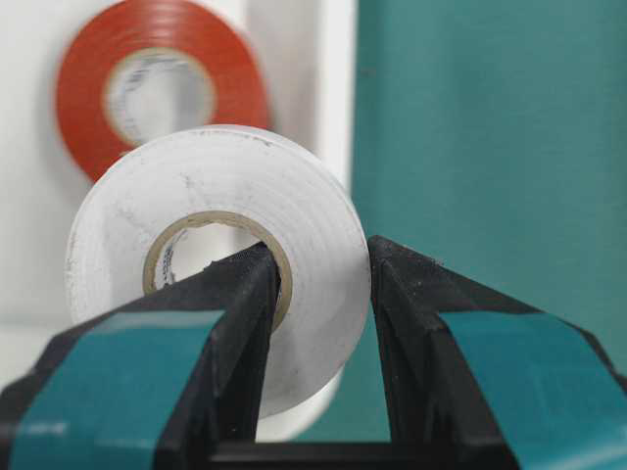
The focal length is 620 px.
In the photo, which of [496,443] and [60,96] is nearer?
[496,443]

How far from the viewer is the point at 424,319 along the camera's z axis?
8.5 cm

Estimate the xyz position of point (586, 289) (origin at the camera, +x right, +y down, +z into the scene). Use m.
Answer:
(0.104, 0.021, 0.228)

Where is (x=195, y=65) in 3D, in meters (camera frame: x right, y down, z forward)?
(-0.036, -0.056, 0.210)

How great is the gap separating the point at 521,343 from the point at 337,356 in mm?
66

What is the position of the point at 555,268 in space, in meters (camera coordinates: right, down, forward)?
(0.093, 0.014, 0.228)

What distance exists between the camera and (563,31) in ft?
0.766

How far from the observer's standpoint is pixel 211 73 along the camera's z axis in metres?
0.209

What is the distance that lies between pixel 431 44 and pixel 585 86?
0.059 metres

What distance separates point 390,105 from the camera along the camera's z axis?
0.233 metres

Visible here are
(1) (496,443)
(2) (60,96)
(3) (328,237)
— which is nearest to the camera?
(1) (496,443)

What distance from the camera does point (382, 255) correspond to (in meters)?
0.124

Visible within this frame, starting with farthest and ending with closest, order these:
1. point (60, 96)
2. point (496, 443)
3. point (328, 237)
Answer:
point (60, 96), point (328, 237), point (496, 443)

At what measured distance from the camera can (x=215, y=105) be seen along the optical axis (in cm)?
21.0

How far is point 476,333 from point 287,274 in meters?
0.058

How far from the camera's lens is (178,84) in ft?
0.757

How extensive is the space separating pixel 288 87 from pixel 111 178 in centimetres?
11.7

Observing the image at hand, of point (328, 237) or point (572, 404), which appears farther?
point (328, 237)

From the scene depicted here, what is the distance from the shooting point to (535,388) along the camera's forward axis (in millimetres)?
67

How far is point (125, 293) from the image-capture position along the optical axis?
13.1 cm

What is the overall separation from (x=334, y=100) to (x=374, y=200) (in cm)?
5.2

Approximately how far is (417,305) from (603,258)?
165 mm

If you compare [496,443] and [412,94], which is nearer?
[496,443]
